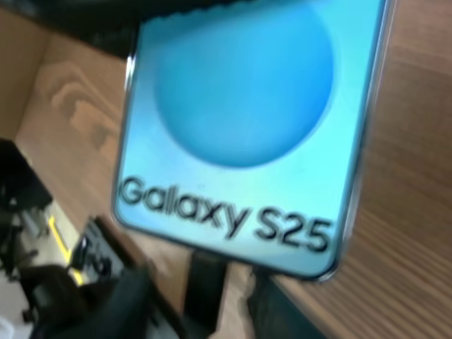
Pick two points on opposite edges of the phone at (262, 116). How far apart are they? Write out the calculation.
Physical size ≈ 6.7 cm
Edge pixels: (128, 91), (363, 135)
Size in pixels = √((363 − 128)² + (135 − 91)²) = 239 px
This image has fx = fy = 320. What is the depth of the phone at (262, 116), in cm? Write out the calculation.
Distance = focal length × physical size / size in pixels = 320 × 6.7 / 239 = 9.0 cm
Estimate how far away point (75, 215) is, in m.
0.553
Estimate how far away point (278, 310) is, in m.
0.066
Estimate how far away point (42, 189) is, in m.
2.108
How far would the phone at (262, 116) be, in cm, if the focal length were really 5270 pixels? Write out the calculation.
Distance = focal length × physical size / size in pixels = 5270 × 6.7 / 239 = 147.7 cm
